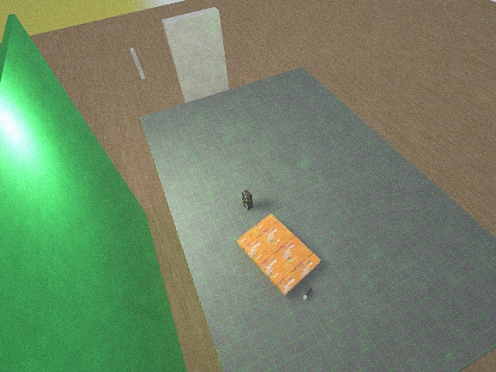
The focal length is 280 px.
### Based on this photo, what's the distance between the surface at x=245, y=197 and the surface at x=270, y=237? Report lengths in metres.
0.165 m.

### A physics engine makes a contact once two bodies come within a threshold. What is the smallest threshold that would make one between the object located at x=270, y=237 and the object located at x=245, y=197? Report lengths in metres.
0.075 m.

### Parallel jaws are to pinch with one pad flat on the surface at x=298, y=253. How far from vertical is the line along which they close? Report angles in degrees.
0°.

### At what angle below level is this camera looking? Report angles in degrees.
52°.

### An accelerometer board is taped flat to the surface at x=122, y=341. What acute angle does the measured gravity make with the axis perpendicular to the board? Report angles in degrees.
90°.

